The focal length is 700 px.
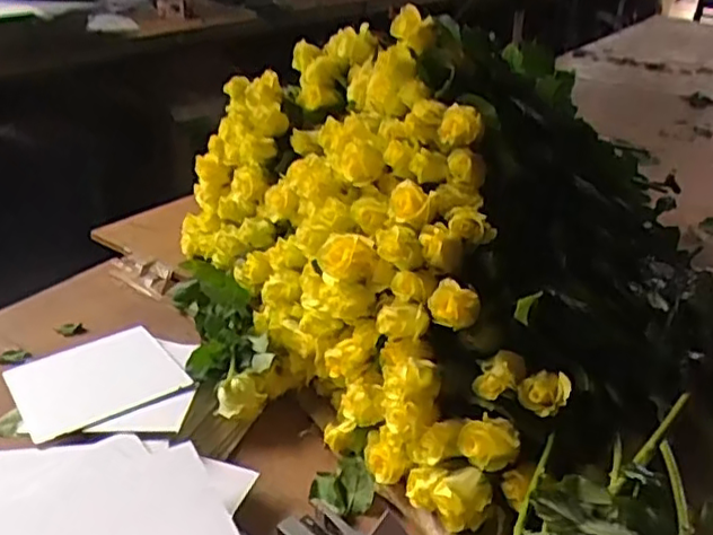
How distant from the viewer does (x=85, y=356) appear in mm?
790

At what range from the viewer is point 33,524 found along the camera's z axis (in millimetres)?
546

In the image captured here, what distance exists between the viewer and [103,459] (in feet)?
2.064

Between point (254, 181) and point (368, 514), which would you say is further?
point (254, 181)

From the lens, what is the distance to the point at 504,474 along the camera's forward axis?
1.948 feet

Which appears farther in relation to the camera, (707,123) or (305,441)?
(707,123)

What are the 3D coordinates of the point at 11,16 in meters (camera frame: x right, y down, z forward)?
(-1.051, -0.765, 2.149)

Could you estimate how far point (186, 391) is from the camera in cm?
72.6

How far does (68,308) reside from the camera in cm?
94.6

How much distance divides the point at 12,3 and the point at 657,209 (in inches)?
80.97

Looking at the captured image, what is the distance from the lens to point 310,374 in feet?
2.515

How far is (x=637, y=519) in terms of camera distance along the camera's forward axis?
42.5 centimetres

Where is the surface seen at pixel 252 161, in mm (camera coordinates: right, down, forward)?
(-135, -136, 912)

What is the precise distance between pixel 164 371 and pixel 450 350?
0.310 m

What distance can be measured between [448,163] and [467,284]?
144 mm

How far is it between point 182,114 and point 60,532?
2.397 metres

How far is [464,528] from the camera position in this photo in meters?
0.608

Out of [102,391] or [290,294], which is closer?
[102,391]

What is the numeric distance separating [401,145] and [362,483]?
0.345 meters

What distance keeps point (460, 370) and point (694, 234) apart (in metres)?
0.756

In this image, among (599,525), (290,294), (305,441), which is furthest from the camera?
(290,294)

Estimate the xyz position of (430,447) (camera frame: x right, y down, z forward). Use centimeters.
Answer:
(6.4, 15.7, 61.4)

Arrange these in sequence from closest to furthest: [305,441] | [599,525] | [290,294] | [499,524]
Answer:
[599,525] < [499,524] < [305,441] < [290,294]
